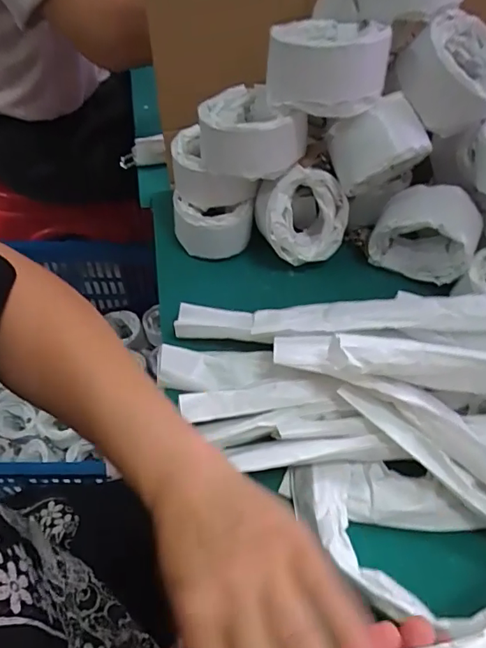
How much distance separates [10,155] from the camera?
92.9cm

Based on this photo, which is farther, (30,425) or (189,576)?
(30,425)

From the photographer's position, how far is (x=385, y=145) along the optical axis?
1.463ft

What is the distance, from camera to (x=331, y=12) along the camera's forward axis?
1.578 ft

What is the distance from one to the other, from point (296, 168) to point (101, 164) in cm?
57.7

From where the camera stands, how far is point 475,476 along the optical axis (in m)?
0.374

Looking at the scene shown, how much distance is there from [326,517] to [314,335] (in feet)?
0.496

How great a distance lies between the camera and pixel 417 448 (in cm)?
37.8

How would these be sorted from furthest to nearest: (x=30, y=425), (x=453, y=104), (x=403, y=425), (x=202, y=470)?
(x=30, y=425) > (x=453, y=104) > (x=403, y=425) > (x=202, y=470)

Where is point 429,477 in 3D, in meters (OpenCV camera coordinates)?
(0.147, 0.122, 0.393)

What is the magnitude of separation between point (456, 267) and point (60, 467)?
58.1 centimetres

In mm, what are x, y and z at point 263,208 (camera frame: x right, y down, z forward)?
(20, -118, 513)

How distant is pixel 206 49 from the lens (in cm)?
67.5

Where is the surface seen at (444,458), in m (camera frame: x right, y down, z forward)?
(0.148, 0.100, 0.367)

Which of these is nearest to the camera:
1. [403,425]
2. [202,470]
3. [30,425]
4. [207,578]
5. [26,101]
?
[207,578]

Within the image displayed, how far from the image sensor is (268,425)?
0.397 meters

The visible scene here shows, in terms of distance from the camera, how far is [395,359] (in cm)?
36.3

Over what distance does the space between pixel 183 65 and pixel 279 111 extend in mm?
359

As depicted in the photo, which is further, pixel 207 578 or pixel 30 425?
pixel 30 425

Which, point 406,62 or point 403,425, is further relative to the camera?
point 406,62

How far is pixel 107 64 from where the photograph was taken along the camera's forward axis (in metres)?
0.668

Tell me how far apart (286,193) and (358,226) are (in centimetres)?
12.8

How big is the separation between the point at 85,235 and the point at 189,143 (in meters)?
0.643
